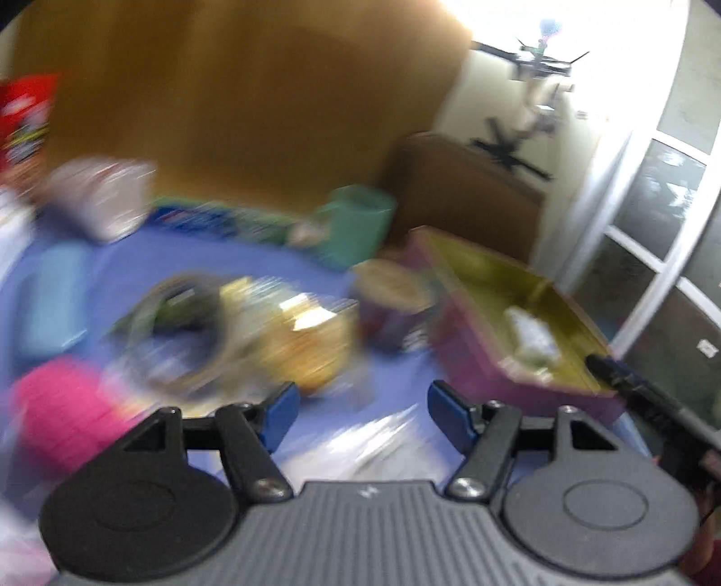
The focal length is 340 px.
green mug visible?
Yes
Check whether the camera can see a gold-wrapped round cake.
Yes
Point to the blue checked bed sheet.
Not in frame
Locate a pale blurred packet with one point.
(532, 336)
